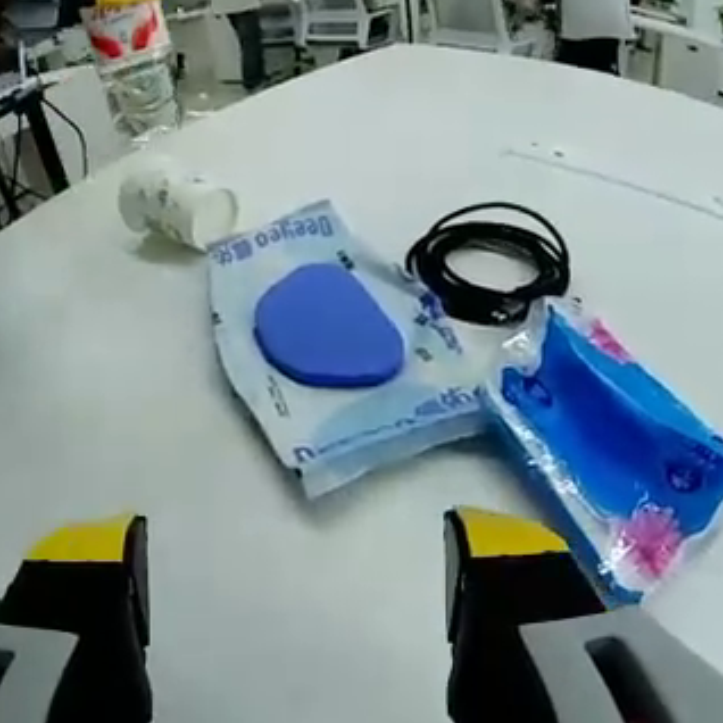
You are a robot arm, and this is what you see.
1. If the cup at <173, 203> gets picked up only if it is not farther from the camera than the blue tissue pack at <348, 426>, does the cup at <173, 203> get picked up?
no
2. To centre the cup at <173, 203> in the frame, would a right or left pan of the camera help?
left
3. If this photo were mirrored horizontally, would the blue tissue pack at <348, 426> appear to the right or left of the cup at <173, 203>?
left
